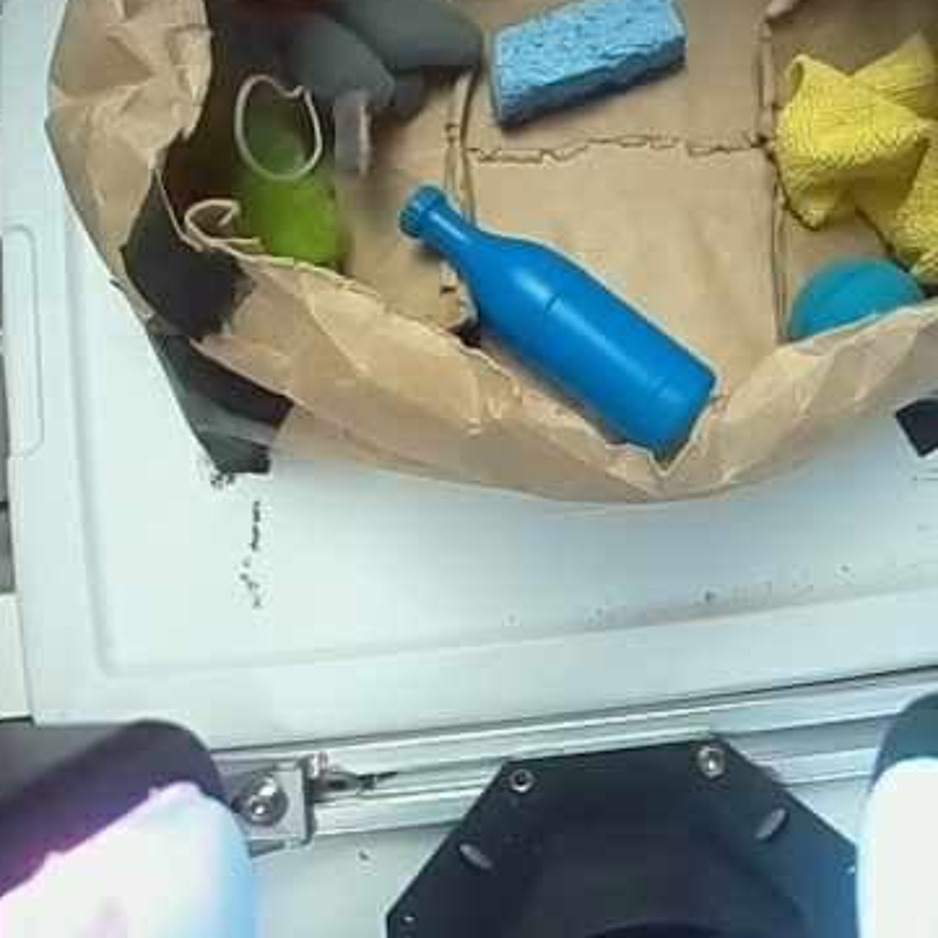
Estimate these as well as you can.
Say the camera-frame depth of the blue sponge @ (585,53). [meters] 0.278 m.
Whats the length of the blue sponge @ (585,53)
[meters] 0.067 m.
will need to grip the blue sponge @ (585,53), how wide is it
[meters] 0.032 m.
